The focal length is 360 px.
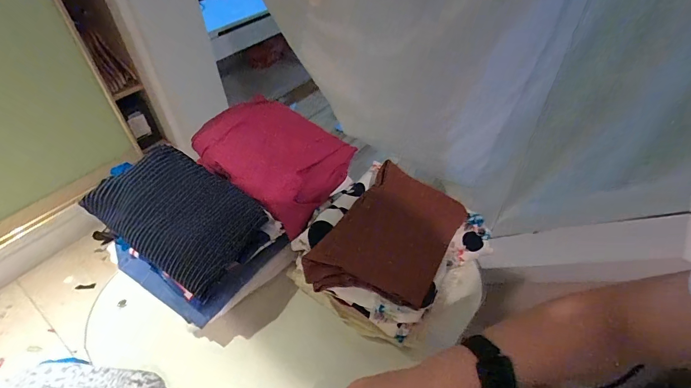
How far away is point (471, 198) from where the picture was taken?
1062 millimetres

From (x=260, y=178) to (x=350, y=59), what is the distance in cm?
36.5

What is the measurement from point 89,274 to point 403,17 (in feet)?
4.294

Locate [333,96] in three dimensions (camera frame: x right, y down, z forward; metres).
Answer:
(-0.031, -0.245, 0.907)

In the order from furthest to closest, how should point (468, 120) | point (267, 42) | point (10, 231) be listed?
point (267, 42) > point (10, 231) > point (468, 120)

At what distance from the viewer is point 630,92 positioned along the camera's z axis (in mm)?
733

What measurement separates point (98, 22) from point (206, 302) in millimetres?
1069

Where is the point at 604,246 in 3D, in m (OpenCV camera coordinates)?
(0.549, 0.111, 0.766)

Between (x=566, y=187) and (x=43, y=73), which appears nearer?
(x=566, y=187)

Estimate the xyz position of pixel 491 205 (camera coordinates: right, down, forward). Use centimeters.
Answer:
(42.1, 3.4, 103.8)

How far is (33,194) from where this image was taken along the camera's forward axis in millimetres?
1207

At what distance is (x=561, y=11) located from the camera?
26.19 inches

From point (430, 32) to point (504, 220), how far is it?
610 millimetres

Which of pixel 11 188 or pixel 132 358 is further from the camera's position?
pixel 11 188

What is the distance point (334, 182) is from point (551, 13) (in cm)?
50.1

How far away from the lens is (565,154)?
34.80 inches

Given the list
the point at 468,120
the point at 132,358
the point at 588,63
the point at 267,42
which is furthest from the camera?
the point at 267,42

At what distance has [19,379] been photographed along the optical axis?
505mm

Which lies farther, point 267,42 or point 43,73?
point 267,42

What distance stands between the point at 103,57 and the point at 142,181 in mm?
931

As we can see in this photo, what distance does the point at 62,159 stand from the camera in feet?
4.006

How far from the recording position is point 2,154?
110.0 centimetres

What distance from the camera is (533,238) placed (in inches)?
33.76
